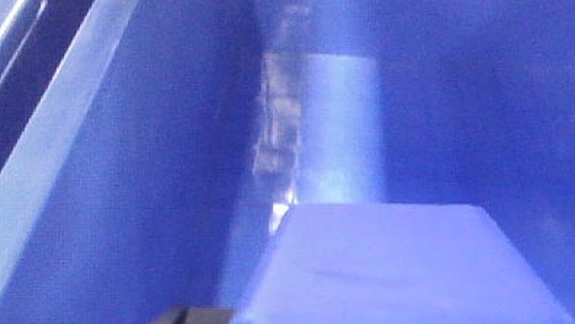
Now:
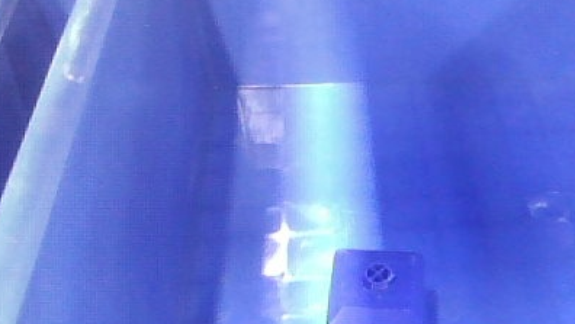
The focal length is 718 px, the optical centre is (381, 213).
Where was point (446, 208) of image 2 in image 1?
[446, 167]
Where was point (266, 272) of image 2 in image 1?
[276, 204]
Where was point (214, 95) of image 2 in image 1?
[239, 56]
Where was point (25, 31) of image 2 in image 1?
out of view
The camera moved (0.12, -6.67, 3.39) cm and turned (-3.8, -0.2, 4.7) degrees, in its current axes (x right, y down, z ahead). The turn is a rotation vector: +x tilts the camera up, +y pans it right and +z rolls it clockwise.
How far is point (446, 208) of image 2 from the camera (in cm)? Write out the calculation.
Same point in image 1: (446, 167)
Lens distortion: small
Corrected for the turn = (446, 167) rotated by (3.8, 0.2, -4.7) degrees = (443, 114)
Disparity in y = 114 - 208 = -94 px
Pixels from centre = 114 - 213 = -99 px
Depth = (focal length · move down - pixels from centre · move ahead) / disparity = (718 · (-6.67) - (-99) · 3.39) / (-94) = (-4789.06 - (-335.61)) / (-94) = -4453.45 / (-94) = 47.4 cm
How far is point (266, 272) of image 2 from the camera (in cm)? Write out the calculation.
Same point in image 1: (276, 204)
Lens distortion: small
Corrected for the turn = (276, 204) rotated by (3.8, 0.2, -4.7) degrees = (276, 165)
Disparity in y = 165 - 272 = -107 px
Pixels from centre = 165 - 213 = -48 px
Depth = (focal length · move down - pixels from centre · move ahead) / disparity = (718 · (-6.67) - (-48) · 3.39) / (-107) = (-4789.06 - (-162.72)) / (-107) = -4626.34 / (-107) = 43.2 cm
